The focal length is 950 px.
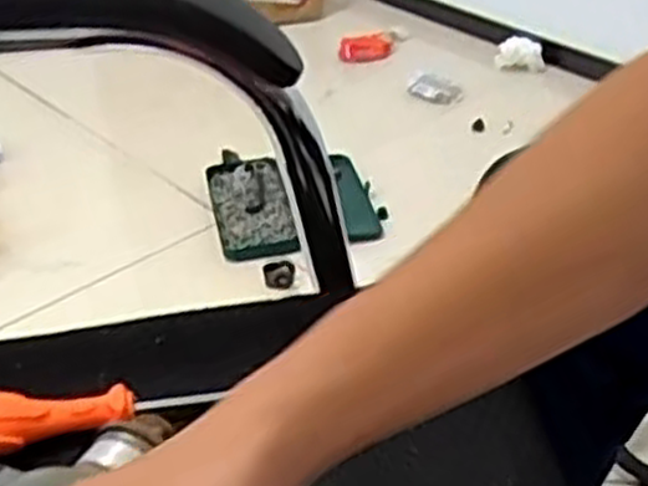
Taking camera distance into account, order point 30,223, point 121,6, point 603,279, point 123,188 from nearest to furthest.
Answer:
point 603,279, point 121,6, point 30,223, point 123,188

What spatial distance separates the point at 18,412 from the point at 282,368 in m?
0.227

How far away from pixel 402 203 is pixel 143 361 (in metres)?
0.999

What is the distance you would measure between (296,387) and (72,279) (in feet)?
3.702

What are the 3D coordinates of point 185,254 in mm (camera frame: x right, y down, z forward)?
(-204, 17, 1415)

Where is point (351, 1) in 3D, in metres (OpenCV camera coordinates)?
(0.063, -0.546, 2.184)

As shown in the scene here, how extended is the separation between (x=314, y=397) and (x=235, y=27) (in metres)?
0.240

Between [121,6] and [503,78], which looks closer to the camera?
[121,6]

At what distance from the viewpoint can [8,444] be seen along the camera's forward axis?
46.7 cm

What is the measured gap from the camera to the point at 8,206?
58.23 inches

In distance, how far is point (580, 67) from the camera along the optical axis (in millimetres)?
1886

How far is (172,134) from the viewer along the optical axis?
171.7cm

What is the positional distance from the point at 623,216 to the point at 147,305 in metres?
1.074

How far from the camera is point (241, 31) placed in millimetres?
472

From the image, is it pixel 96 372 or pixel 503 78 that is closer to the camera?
pixel 96 372

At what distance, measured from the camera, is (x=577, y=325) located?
1.103 ft

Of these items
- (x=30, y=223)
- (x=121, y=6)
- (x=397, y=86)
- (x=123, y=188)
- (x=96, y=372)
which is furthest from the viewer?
(x=397, y=86)

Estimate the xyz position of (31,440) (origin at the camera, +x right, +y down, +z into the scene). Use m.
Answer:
(-0.145, 0.098, 0.472)

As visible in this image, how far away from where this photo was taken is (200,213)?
1.506 meters

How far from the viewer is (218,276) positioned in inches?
53.55

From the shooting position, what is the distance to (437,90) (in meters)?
1.795

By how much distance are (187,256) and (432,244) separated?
3.637ft

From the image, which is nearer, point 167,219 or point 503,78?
point 167,219
